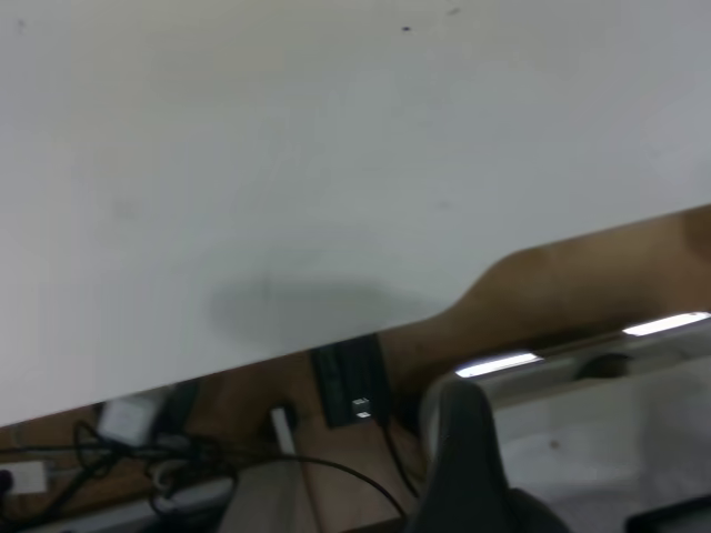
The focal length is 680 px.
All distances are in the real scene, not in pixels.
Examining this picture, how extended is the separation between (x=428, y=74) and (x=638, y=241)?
0.925 meters

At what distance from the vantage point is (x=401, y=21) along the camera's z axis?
1.252 feet

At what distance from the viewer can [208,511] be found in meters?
1.073

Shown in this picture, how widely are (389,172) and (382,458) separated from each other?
0.848m

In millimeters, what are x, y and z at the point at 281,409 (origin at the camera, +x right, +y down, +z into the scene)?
(-132, 219, 1106)

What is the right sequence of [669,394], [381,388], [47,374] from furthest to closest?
[381,388] > [669,394] > [47,374]

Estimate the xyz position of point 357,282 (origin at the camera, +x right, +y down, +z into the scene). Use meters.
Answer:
(-0.003, 0.005, 0.382)

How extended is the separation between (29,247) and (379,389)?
0.800 meters

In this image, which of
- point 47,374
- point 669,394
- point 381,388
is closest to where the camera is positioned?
point 47,374

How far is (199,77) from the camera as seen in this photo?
1.238 ft

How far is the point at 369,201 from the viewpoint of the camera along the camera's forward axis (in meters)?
0.382

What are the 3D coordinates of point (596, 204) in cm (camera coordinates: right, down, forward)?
(13.2, -4.0, 38.8)

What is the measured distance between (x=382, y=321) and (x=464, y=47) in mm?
161

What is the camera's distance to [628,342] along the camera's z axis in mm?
882

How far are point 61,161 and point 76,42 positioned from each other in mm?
65

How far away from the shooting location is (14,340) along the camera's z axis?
0.375 metres

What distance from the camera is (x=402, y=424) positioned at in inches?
45.89

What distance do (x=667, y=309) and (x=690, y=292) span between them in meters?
0.051

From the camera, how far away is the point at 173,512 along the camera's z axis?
1069mm

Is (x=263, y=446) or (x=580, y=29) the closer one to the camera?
(x=580, y=29)

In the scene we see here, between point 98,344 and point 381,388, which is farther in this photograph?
point 381,388

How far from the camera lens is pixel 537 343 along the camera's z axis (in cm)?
118.2
